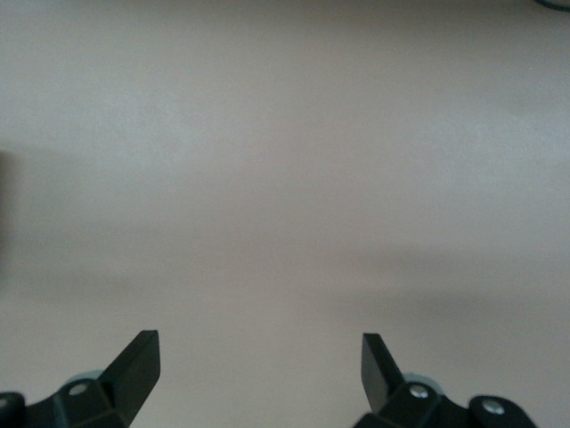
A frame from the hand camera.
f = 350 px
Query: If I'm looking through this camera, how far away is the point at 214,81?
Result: Looks like 54.3 cm.
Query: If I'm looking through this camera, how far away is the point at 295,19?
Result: Looks like 53.3 cm.
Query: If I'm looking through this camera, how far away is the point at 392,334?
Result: Looks like 58.2 cm.
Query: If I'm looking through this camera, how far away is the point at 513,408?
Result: Looks like 9.4 cm.
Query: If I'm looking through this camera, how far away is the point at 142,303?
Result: Looks like 58.0 cm.
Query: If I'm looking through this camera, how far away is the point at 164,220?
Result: Looks like 56.6 cm.
